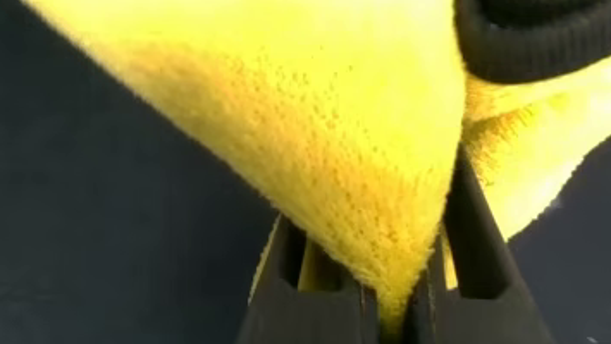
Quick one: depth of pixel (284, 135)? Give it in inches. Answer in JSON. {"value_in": 3.2}
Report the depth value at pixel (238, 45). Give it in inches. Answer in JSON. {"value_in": 3.2}
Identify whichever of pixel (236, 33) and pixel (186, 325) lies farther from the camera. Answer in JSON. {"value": "pixel (186, 325)"}
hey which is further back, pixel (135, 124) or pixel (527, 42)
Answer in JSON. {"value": "pixel (135, 124)"}
